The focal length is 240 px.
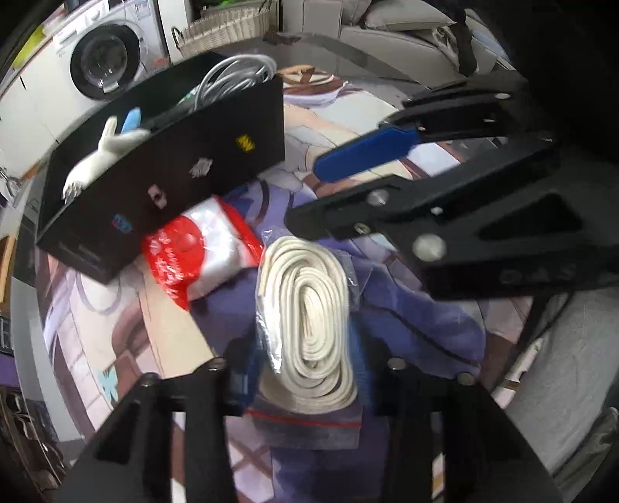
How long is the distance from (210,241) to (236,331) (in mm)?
54

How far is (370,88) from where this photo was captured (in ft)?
0.949

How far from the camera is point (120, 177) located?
0.089 metres

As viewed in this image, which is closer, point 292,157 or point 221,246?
point 221,246

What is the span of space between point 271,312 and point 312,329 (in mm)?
22

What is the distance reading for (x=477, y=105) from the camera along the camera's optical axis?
6.5 centimetres

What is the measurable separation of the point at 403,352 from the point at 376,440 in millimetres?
58

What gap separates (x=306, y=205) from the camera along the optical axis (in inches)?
3.70

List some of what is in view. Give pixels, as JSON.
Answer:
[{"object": "clear bag", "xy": [308, 328]}]

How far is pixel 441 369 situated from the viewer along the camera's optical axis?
12.0 cm

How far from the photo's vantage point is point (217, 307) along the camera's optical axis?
13.5 cm

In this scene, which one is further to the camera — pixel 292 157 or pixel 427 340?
pixel 292 157

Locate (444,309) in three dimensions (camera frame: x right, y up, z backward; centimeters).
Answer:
(8.8, -3.4, -13.3)

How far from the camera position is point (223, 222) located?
0.437 feet

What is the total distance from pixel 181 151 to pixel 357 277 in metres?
0.126

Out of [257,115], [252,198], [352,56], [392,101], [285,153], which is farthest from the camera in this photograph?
[352,56]

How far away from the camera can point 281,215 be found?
0.159m

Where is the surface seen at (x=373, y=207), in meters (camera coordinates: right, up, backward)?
(0.020, 0.016, -0.072)
